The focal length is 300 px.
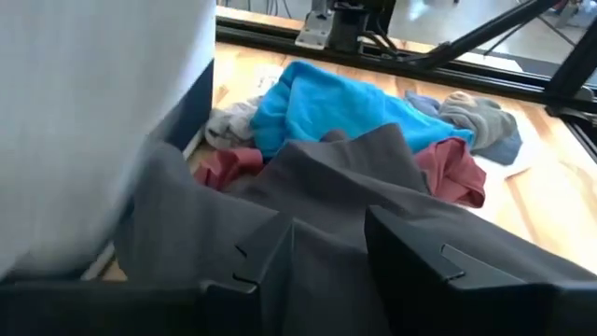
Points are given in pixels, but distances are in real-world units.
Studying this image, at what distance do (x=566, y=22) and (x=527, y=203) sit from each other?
14.065 ft

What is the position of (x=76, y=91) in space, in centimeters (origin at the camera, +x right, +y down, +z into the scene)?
(-10.2, -3.6, 13.6)

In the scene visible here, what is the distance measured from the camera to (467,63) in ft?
1.818

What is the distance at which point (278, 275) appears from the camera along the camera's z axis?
0.260ft

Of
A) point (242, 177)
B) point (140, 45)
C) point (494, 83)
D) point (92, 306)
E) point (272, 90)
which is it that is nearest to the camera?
point (92, 306)

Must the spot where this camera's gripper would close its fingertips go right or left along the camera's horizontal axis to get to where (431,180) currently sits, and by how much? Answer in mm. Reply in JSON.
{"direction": "right", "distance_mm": 83}

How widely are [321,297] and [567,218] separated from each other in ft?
1.196

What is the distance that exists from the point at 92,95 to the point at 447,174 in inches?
9.48

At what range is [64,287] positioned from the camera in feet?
0.113

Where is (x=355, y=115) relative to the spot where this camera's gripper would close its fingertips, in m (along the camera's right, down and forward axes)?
(0.042, -0.072, 0.180)

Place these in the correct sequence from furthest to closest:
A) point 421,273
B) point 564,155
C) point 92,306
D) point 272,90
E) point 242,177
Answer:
point 564,155 > point 272,90 > point 242,177 > point 421,273 > point 92,306

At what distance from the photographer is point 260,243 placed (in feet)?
0.252

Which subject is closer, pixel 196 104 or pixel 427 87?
pixel 196 104

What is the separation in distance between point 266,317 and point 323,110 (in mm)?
244

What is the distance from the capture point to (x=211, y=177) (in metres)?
0.261

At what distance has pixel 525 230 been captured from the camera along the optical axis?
1.007 feet

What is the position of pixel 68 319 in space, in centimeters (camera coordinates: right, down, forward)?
(-2.7, 1.7, 3.5)

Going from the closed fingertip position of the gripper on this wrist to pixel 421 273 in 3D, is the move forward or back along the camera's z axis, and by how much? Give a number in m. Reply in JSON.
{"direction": "back", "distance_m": 0.043}

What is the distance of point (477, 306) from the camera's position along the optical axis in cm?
4.9

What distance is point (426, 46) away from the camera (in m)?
0.628

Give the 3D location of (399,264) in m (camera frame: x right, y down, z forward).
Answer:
(0.025, 0.024, 0.077)

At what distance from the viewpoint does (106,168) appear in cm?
17.3

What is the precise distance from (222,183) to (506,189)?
32.0 centimetres

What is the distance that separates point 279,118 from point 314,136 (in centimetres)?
4.1

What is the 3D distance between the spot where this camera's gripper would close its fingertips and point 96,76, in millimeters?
132

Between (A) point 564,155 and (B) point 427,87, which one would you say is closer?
(A) point 564,155

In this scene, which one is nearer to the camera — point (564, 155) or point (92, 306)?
point (92, 306)
